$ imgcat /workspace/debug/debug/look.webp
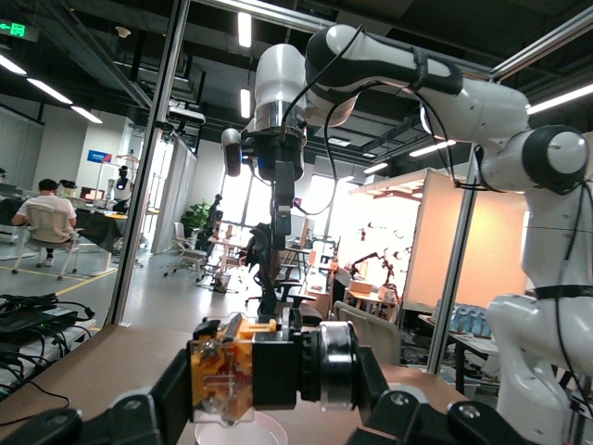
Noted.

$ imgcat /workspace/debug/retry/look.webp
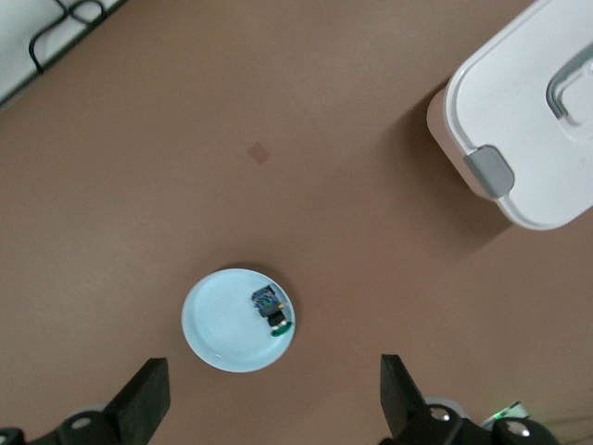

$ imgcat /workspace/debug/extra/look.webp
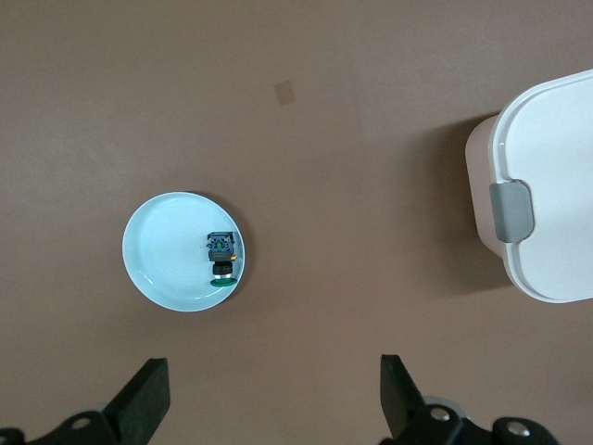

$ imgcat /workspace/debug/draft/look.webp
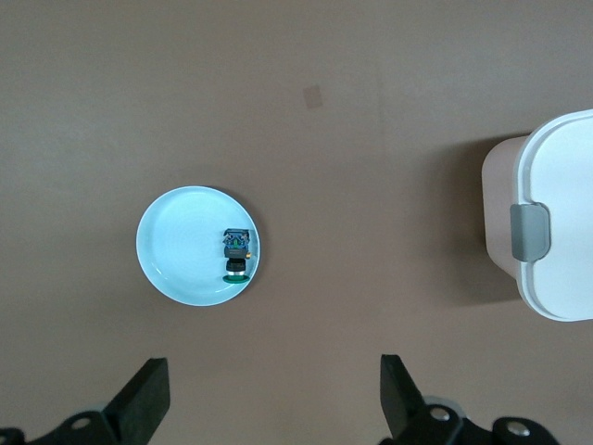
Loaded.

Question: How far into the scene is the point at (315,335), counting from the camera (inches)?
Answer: About 23 inches

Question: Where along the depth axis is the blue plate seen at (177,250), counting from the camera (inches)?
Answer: About 22 inches

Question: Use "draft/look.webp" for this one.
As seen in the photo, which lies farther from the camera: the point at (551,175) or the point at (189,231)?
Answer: The point at (189,231)

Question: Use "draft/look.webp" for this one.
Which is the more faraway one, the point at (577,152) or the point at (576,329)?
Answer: The point at (576,329)

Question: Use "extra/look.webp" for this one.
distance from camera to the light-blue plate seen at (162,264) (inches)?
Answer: About 22 inches

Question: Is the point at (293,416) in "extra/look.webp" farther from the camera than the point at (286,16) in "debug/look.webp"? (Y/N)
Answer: N

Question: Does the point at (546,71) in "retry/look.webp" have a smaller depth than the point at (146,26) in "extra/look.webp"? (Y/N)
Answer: Y

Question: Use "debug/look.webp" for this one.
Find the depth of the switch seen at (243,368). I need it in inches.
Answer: About 5 inches

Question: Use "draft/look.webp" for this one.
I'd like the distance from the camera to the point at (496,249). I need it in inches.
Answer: About 20 inches

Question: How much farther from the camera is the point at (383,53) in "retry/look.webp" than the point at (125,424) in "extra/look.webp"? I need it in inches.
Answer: 17 inches

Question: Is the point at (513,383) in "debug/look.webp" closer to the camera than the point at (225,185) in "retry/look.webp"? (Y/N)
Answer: N

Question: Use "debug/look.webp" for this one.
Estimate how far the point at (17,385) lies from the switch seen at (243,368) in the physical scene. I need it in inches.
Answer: About 36 inches

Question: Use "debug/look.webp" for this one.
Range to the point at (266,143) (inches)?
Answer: About 23 inches

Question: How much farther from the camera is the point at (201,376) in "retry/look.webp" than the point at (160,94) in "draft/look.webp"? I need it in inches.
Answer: 5 inches

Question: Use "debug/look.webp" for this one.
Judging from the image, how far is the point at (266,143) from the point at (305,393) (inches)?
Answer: About 19 inches

